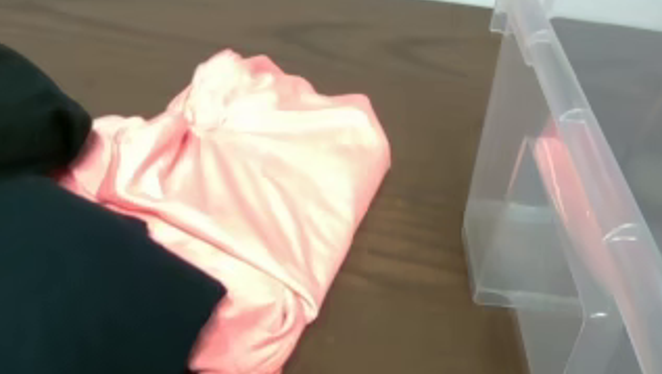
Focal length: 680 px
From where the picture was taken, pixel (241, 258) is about 27.7 centimetres away.
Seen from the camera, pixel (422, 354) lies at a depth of 29.2 centimetres.
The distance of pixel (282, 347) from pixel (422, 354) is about 6.6 centimetres.
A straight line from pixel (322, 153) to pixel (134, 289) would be 13.3 centimetres long.
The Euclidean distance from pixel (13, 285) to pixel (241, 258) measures 8.8 centimetres.
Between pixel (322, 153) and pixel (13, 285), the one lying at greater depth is pixel (322, 153).
